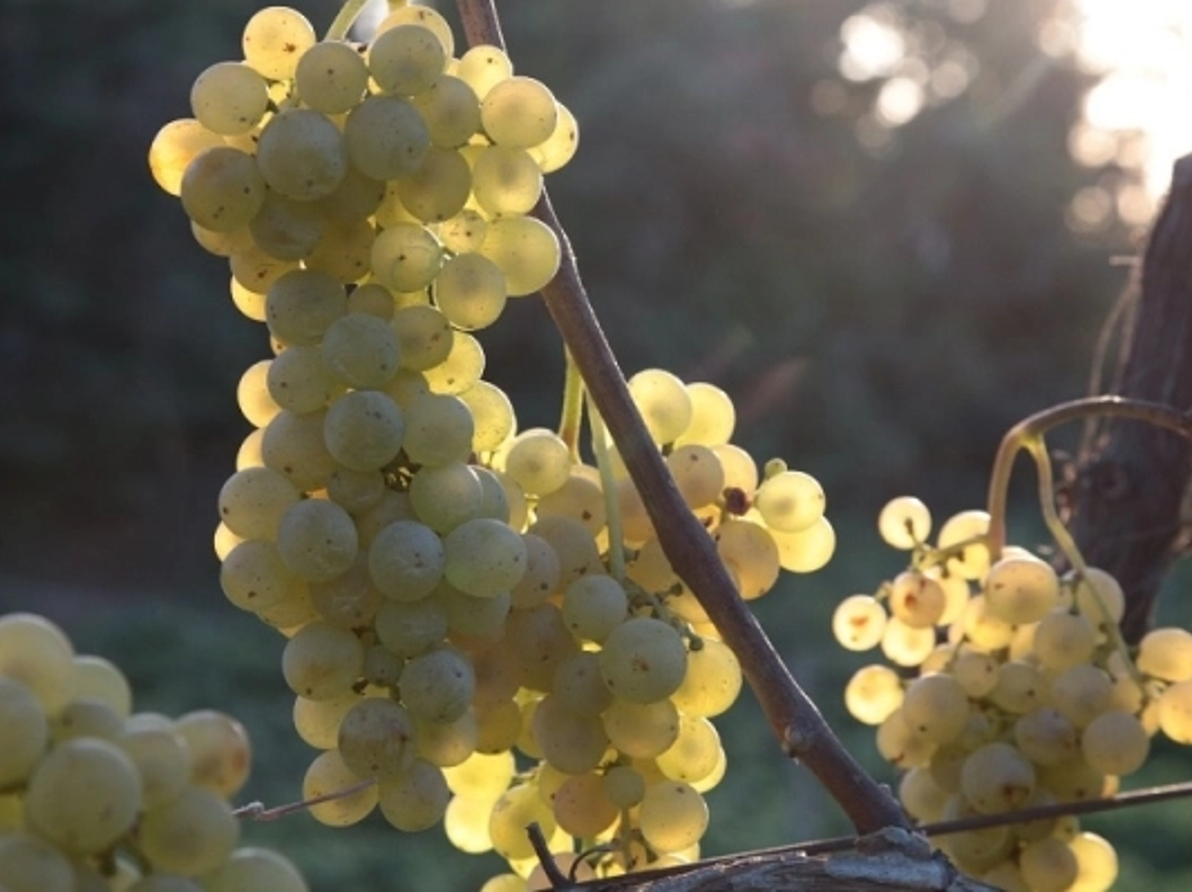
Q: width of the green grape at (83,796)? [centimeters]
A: 1.5 cm
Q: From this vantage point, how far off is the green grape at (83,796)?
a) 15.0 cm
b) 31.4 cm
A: b
